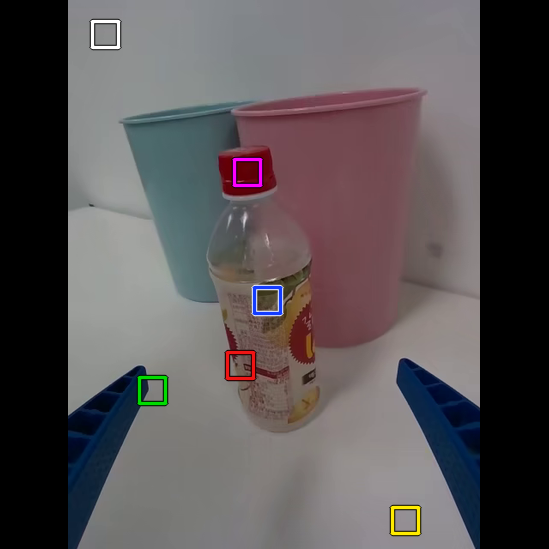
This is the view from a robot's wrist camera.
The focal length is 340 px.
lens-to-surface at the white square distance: 56 centimetres
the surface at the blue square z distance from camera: 20 centimetres
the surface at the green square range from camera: 32 centimetres
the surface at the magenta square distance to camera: 18 centimetres
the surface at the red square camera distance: 24 centimetres
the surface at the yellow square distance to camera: 20 centimetres
